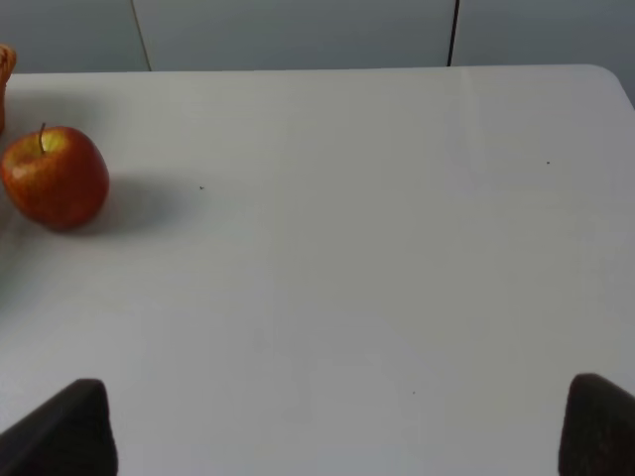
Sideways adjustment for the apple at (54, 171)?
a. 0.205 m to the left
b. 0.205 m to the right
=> a
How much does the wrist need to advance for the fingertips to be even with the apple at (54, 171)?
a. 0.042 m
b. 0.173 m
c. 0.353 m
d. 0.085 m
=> c
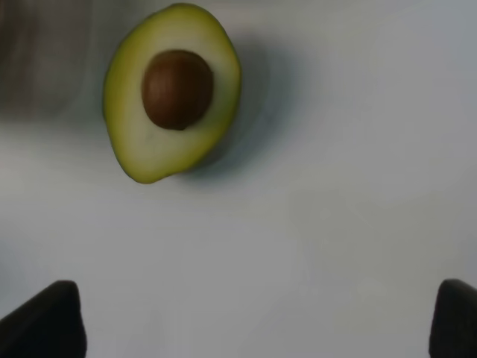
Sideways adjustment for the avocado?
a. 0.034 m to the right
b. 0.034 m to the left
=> b
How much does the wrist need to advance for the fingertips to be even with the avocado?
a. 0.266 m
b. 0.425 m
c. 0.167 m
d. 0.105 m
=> d
